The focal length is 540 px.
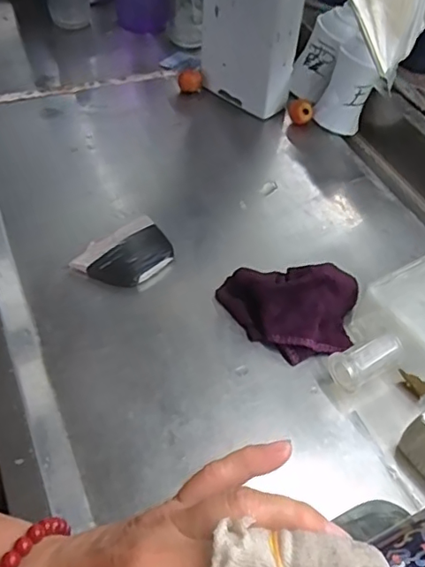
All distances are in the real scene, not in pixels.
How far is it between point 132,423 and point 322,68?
470 mm

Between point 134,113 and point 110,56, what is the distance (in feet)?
0.481

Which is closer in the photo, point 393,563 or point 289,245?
point 393,563

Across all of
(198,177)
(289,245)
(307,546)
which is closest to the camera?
(307,546)

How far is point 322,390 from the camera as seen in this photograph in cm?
40.7

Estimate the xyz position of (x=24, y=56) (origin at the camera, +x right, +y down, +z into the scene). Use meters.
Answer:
(-0.234, -0.283, 0.693)

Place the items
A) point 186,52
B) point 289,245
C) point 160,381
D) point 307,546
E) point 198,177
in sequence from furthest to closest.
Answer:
point 186,52 → point 198,177 → point 289,245 → point 160,381 → point 307,546

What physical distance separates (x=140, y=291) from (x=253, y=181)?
0.181m

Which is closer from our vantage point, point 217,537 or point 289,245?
point 217,537

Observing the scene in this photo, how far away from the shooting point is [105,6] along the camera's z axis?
2.627 feet

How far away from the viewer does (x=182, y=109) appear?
64.9cm

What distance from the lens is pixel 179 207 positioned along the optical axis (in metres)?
0.525

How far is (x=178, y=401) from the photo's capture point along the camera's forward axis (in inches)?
15.44

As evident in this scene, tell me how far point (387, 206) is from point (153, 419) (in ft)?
1.103

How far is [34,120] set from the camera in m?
0.614

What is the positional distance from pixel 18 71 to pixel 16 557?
61.2cm

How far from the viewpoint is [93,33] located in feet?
2.437

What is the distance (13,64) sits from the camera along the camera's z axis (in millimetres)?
694

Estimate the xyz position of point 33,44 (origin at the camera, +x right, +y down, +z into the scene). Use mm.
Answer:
(-242, -324, 753)

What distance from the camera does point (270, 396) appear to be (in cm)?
39.9

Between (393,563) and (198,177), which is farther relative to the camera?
(198,177)

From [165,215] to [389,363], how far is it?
246mm

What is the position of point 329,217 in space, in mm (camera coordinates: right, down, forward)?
(116, -65, 532)
